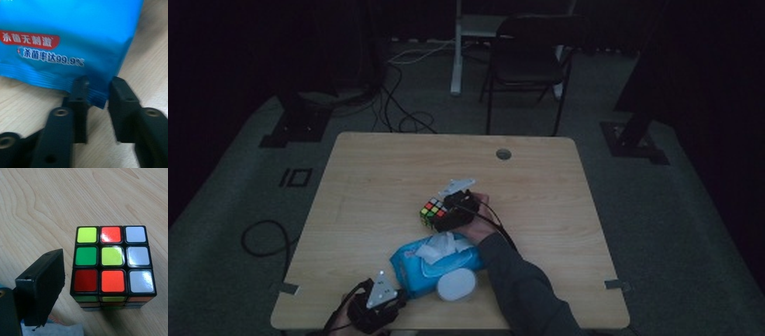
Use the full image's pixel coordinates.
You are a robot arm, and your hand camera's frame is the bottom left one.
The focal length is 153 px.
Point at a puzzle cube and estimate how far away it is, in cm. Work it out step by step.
Pixel: (113, 264)
Edges: (73, 268), (152, 267)
Span in the image = √((152 − 73)² + (268 − 267)²) = 79 px
Actual span ≈ 4.9 cm
Depth = focal length × actual span / span in the image = 153 × 4.9 / 79 = 9.5 cm
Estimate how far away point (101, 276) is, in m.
0.100
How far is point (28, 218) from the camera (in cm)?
20.1
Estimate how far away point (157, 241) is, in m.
0.182
